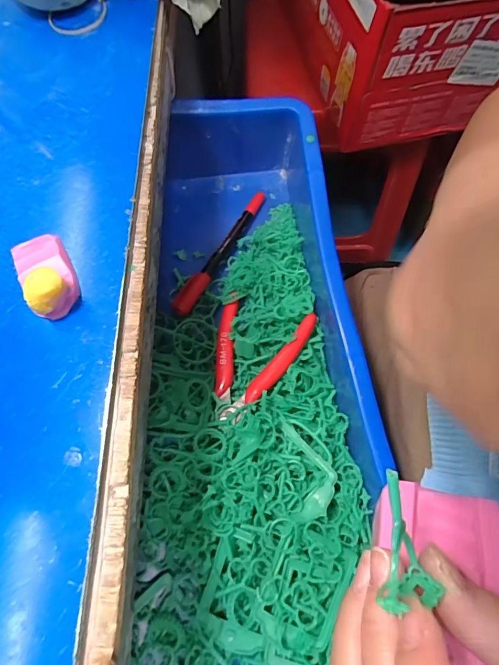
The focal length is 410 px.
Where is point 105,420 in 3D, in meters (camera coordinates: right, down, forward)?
(-0.063, 0.039, 0.181)

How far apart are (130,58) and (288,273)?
188 millimetres

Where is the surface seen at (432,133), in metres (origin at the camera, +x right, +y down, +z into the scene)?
(0.257, -0.280, 0.575)

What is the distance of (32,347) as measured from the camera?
19.2 centimetres

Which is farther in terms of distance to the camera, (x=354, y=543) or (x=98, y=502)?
(x=354, y=543)

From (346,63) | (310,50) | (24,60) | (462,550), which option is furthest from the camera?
(310,50)

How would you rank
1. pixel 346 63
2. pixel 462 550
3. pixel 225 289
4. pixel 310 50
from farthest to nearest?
1. pixel 310 50
2. pixel 346 63
3. pixel 225 289
4. pixel 462 550

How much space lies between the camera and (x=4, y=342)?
193 millimetres

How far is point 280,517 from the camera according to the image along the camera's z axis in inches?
10.98

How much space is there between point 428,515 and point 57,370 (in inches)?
6.80

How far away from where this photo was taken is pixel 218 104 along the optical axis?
0.322m

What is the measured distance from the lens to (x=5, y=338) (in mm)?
193

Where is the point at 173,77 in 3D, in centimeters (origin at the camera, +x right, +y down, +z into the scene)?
(-5.6, -18.7, 30.0)

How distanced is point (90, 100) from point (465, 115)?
52.5 centimetres

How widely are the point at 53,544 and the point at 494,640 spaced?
15.5 centimetres

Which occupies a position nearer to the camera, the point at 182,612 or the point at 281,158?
the point at 182,612

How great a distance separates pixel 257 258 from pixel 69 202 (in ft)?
0.589

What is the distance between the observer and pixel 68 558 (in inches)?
6.36

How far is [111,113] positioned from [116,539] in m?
0.224

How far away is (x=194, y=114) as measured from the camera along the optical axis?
0.324 metres

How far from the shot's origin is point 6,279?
0.669 feet

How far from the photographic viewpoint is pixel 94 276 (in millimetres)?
203

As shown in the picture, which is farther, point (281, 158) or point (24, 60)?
point (281, 158)
